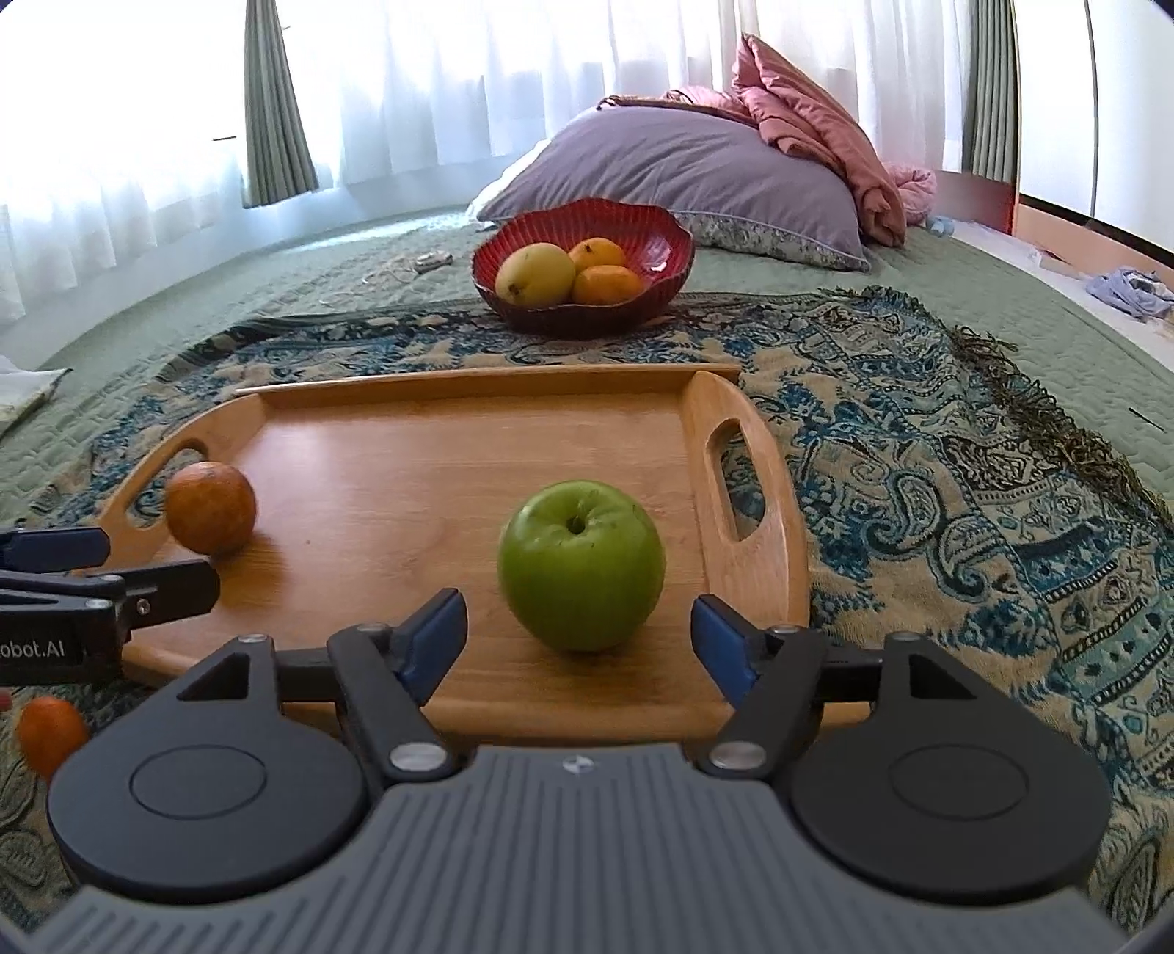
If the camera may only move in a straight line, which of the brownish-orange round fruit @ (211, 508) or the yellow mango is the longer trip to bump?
the yellow mango
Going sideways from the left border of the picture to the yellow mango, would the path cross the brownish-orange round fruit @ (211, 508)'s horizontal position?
yes
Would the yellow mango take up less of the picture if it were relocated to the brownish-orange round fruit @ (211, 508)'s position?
no
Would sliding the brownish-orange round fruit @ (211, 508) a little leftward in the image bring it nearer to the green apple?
no
